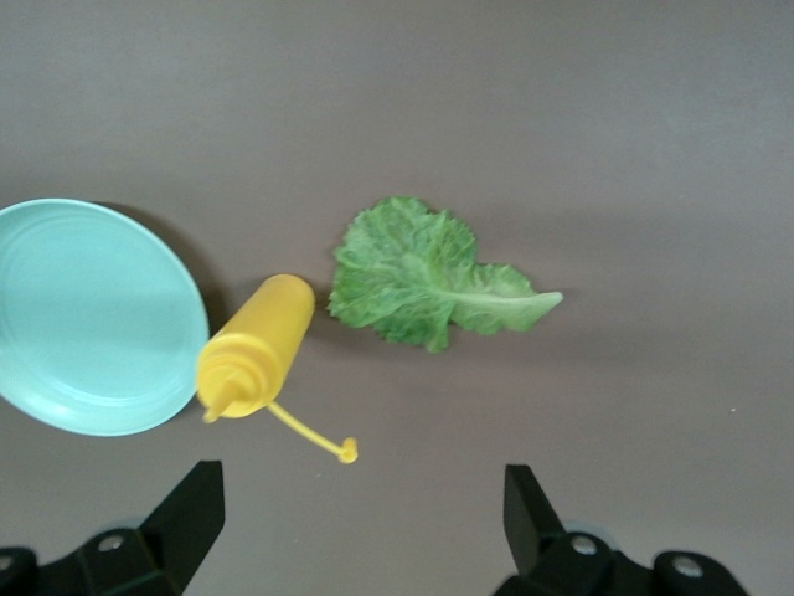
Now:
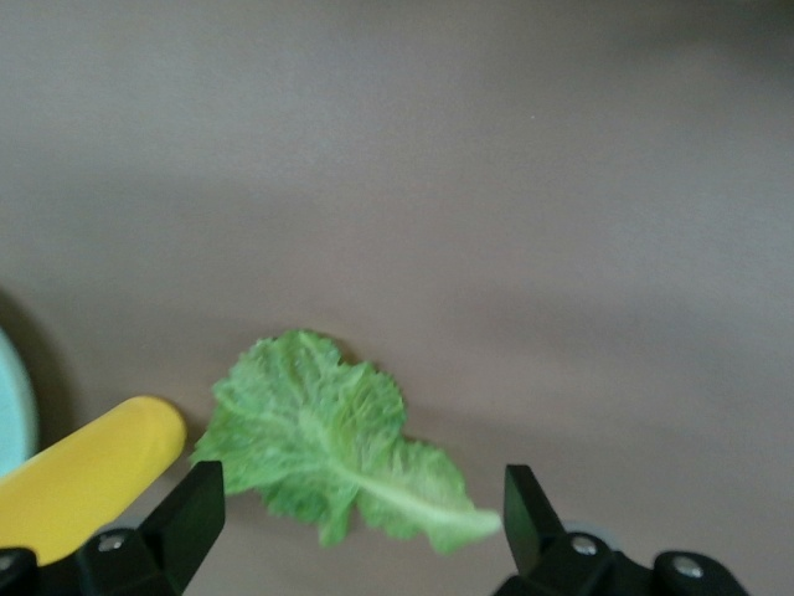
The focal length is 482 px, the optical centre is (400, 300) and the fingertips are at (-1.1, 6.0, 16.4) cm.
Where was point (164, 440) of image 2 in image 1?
[303, 304]
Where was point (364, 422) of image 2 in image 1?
[447, 259]
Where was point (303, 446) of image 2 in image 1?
[409, 281]
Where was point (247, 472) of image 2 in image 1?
[373, 308]
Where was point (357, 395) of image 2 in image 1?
[441, 237]
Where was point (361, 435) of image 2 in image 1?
[447, 268]
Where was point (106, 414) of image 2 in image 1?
[254, 294]
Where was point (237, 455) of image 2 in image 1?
[361, 299]
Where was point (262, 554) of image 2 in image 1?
[385, 376]
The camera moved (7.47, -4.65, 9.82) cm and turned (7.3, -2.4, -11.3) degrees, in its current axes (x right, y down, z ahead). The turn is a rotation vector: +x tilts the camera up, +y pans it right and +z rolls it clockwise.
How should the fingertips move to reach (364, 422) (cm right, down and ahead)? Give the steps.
Match in image 1: (447, 259)
Lens distortion: small
Corrected for the turn = (447, 259) rotated by (-7.3, 2.4, 11.3) degrees = (468, 332)
Disparity in x = 468 - 364 = 104 px
Pixels from centre = 468 - 400 = 68 px
Depth = (focal length × move right - pixels from centre × move ahead) / disparity = (482 × 7.47 - 68 × 9.82) / 104 = (3600.54 - 667.76) / 104 = 2932.78 / 104 = 28.2 cm
Right of the camera = (x - centre x) × depth / focal length = (364 - 400) × 28.2 / 482 = -2.1 cm
Down from the camera = (y - centre y) × depth / focal length = (422 - 300) × 28.2 / 482 = 7.1 cm
From the fingertips = (right, down, depth) - fingertips = (-2.1, 7.1, 28.2) - (-1.1, 6.0, 16.4) = (-1.0, 1.1, 11.8) cm
Between the fingers? no
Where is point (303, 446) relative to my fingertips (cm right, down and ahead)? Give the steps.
Match in image 1: (409, 281)
Lens distortion: small
Corrected for the turn = (409, 281) rotated by (-7.3, 2.4, 11.3) degrees = (427, 346)
Disparity in x = 427 - 303 = 124 px
Pixels from centre = 427 - 400 = 27 px
Depth = (focal length × move right - pixels from centre × move ahead) / disparity = (482 × 7.47 - 27 × 9.82) / 124 = (3600.54 - 265.14) / 124 = 3335.4 / 124 = 26.9 cm
Right of the camera = (x - centre x) × depth / focal length = (303 - 400) × 26.9 / 482 = -5.4 cm
Down from the camera = (y - centre y) × depth / focal length = (446 - 300) × 26.9 / 482 = 8.1 cm
From the fingertips = (right, down, depth) - fingertips = (-5.4, 8.1, 26.9) - (-1.1, 6.0, 16.4) = (-4.3, 2.1, 10.5) cm
Between the fingers? no
